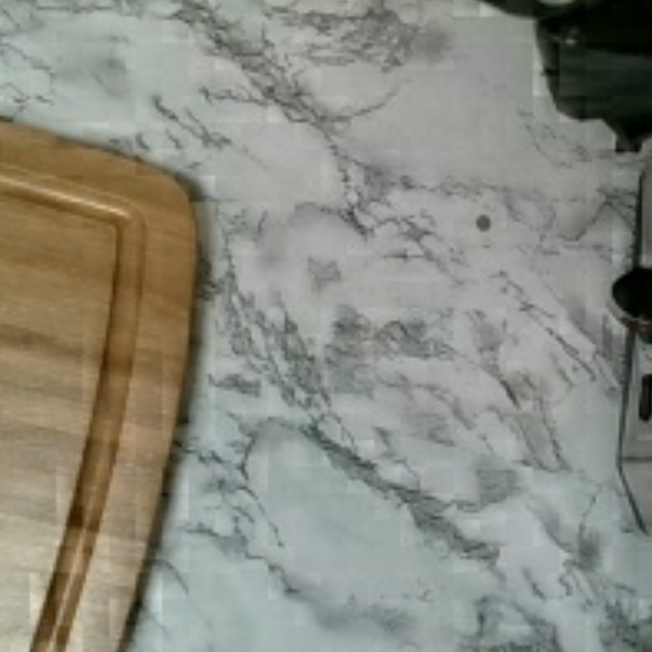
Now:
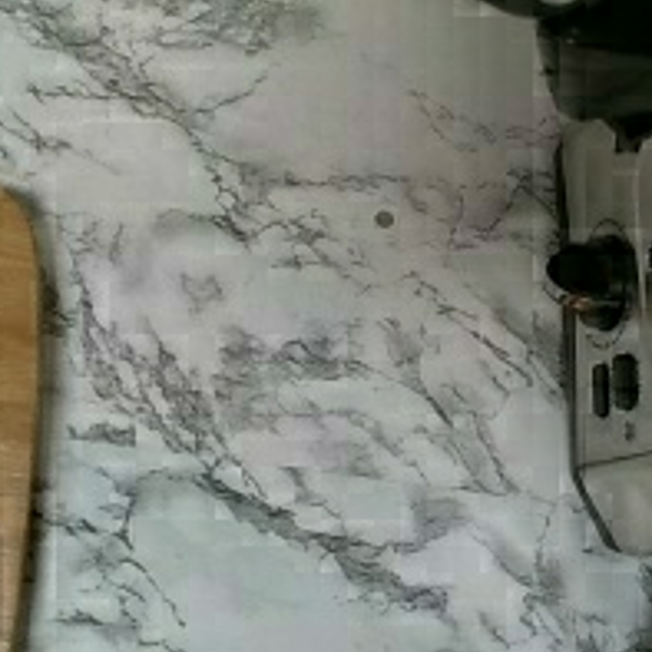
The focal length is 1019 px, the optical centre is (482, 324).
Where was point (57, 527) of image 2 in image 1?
[192, 455]
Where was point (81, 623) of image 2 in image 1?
[201, 534]
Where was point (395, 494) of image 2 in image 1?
[465, 461]
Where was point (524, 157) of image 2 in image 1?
[613, 176]
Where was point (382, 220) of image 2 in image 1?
[481, 223]
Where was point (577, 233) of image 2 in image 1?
[648, 253]
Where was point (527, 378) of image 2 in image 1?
[592, 374]
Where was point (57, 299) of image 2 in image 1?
[209, 270]
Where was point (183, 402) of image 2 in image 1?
[300, 364]
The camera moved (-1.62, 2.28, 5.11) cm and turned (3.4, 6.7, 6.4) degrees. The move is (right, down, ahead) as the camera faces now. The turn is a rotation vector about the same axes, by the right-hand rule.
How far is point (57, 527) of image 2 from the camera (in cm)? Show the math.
Match in image 1: (192, 455)
Lens distortion: small
Without the rotation = (192, 455) rotated by (-3.4, -6.7, -6.4) degrees = (76, 564)
Disparity in y = 564 - 527 = 37 px
Pixels from centre = 564 - 324 = 240 px
Depth = (focal length × move down - pixels from centre × move ahead) / disparity = (1019 × 2.28 - 240 × 5.11) / 37 = (2323.32 - 1226.4) / 37 = 1096.92 / 37 = 29.6 cm
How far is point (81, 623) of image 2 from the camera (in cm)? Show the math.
Match in image 1: (201, 534)
Lens distortion: small
Without the rotation = (201, 534) rotated by (-3.4, -6.7, -6.4) degrees = (93, 646)
Disparity in y = 646 - 623 = 23 px
Pixels from centre = 646 - 324 = 322 px
Depth = (focal length × move down - pixels from centre × move ahead) / disparity = (1019 × 2.28 - 322 × 5.11) / 23 = (2323.32 - 1645.42) / 23 = 677.9 / 23 = 29.5 cm
